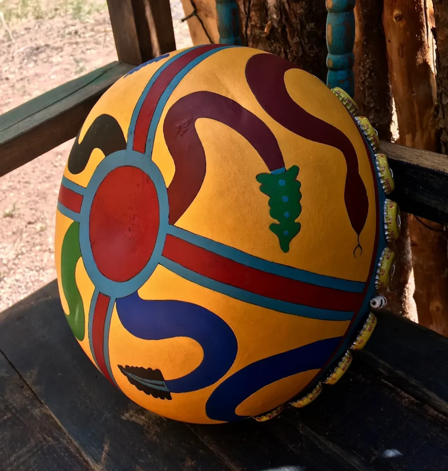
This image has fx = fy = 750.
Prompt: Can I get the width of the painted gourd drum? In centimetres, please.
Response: 26.4 cm

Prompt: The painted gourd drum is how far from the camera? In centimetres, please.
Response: 50.1 cm

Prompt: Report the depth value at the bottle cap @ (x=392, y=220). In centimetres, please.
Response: 55.1 cm

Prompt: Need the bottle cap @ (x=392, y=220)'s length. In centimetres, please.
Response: 3.0 cm

